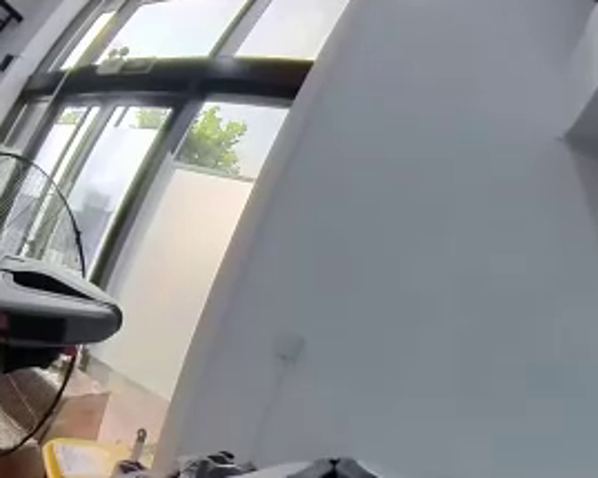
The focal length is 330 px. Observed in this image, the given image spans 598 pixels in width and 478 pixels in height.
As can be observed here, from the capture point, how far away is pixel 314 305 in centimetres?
113.7

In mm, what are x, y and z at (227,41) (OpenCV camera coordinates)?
(-497, -1343, 2179)

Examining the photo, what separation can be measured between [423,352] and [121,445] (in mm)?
1304

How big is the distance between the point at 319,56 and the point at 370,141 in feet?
1.883

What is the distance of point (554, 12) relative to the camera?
133.7 cm

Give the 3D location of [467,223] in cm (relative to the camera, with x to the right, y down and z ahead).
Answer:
(58.6, -6.8, 108.9)

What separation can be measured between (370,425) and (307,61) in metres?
1.926

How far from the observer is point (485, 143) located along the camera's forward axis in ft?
3.859

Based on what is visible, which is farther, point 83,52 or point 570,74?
point 83,52

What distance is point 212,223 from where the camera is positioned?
1766mm

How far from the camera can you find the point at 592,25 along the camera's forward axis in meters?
0.935

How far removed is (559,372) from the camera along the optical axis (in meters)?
0.831

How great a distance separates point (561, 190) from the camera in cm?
103.3

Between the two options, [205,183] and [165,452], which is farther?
[205,183]

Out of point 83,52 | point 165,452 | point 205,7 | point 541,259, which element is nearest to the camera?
point 541,259

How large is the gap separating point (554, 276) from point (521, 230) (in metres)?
0.201

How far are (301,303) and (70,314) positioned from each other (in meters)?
0.972

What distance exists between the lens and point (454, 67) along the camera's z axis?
4.391 ft

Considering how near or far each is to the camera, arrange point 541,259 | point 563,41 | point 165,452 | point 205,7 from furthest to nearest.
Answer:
1. point 205,7
2. point 563,41
3. point 165,452
4. point 541,259

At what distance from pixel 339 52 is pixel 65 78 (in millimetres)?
2648

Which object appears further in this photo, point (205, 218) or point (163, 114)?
point (163, 114)

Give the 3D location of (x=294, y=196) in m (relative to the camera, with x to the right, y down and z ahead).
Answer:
(-0.019, -0.164, 1.309)

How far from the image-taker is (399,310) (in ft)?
3.452
